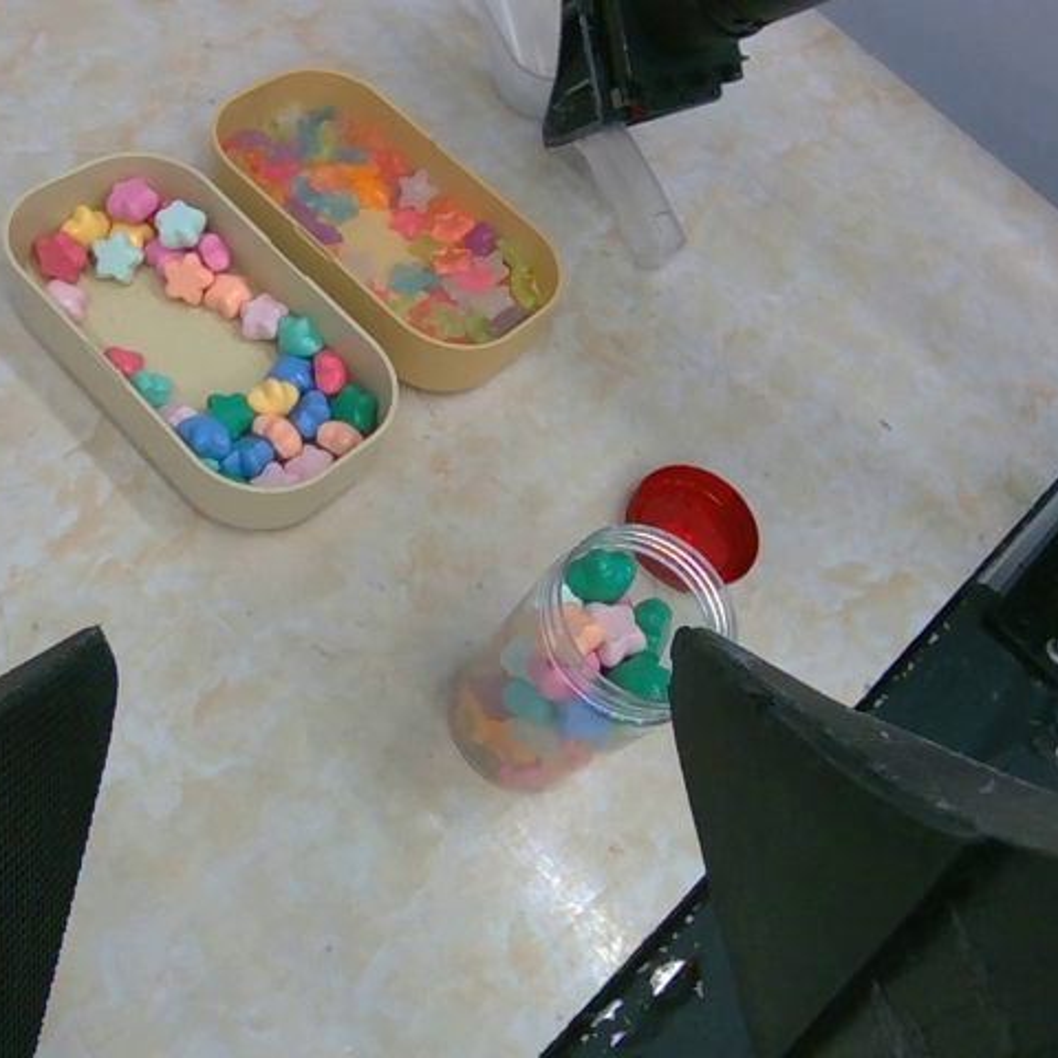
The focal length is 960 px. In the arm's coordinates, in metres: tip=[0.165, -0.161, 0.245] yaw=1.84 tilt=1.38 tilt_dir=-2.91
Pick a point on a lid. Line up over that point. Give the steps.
Lid: at (684, 501)
Spot straight below the gripper: (268, 886)
Error right in the picture ≈ 0.190 m
Error up in the picture ≈ 0.182 m
Picture right, in the arm's axes = (cos(yaw), sin(yaw)) = (cos(1.84), sin(1.84)) = (-0.266, 0.964)
Picture up, in the arm's axes = (-sin(yaw), cos(yaw)) = (-0.964, -0.266)
Move = error right · picture right + error up · picture up = 0.190 · (-0.266, 0.964) + 0.182 · (-0.964, -0.266) = (-0.226, 0.135) m
Target = tip + move = (0.165, -0.161) + (-0.226, 0.135) = (-0.061, -0.026) m
Length of the move = √((-0.226)² + 0.135²) = 0.263 m
Lined up already (within 0.02 m)? 0.263 ≥ 0.02, so no
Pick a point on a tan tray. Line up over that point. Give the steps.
Tan tray: at (192, 347)
Spot straight below the gripper: (268, 886)
Error right in the picture ≈ -0.051 m
Error up in the picture ≈ 0.236 m
Picture right, in the arm's axes = (cos(yaw), sin(yaw)) = (cos(1.84), sin(1.84)) = (-0.266, 0.964)
Picture up, in the arm's axes = (-sin(yaw), cos(yaw)) = (-0.964, -0.266)
Move = error right · picture right + error up · picture up = -0.051 · (-0.266, 0.964) + 0.236 · (-0.964, -0.266) = (-0.214, -0.112) m
Target = tip + move = (0.165, -0.161) + (-0.214, -0.112) = (-0.049, -0.273) m
Length of the move = √((-0.214)² + (-0.112)²) = 0.242 m
Lined up already (within 0.02 m)? 0.242 ≥ 0.02, so no
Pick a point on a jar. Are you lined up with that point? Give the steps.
Jar: at (549, 706)
Spot straight below the gripper: (268, 886)
Error right in the picture ≈ 0.085 m
Error up in the picture ≈ 0.049 m
Picture right, in the arm's axes = (cos(yaw), sin(yaw)) = (cos(1.84), sin(1.84)) = (-0.266, 0.964)
Picture up, in the arm's axes = (-sin(yaw), cos(yaw)) = (-0.964, -0.266)
Move = error right · picture right + error up · picture up = 0.085 · (-0.266, 0.964) + 0.049 · (-0.964, -0.266) = (-0.070, 0.069) m
Target = tip + move = (0.165, -0.161) + (-0.070, 0.069) = (0.095, -0.092) m
Length of the move = √((-0.070)² + 0.069²) = 0.098 m
Lined up (within 0.02 m)? 0.098 ≥ 0.02, so no
